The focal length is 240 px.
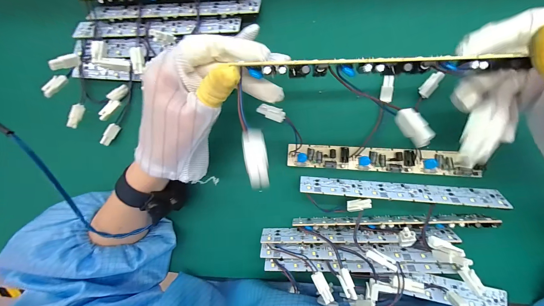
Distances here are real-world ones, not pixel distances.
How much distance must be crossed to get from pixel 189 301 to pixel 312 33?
1.045 ft

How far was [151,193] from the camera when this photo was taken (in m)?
0.219

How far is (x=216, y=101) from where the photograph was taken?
0.169 meters

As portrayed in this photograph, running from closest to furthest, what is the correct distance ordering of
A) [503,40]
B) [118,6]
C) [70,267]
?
[503,40] < [70,267] < [118,6]

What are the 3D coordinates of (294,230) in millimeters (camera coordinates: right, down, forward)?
(25, 85, 263)

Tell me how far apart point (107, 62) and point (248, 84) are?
161 mm

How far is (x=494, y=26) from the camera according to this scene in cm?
16.1

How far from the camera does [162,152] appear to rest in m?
0.185

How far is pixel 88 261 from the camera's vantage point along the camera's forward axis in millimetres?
217

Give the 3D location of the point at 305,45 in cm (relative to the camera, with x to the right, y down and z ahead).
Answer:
(3.7, -12.1, 27.0)

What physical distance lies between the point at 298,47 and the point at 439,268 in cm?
27.0

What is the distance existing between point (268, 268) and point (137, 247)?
136 millimetres

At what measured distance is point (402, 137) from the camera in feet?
0.809

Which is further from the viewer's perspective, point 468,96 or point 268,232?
point 268,232

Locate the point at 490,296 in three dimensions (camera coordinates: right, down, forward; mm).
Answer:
(216, 142, 236)

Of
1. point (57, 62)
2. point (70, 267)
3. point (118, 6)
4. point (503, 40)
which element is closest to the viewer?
point (503, 40)

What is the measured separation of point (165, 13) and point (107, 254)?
9.74 inches

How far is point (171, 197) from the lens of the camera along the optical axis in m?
0.238

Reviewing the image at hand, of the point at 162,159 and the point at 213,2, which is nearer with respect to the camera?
the point at 162,159

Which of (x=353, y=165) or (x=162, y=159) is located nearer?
(x=162, y=159)

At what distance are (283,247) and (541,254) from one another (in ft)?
0.843

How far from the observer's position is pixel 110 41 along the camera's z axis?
10.68 inches

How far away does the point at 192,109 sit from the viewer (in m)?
0.168
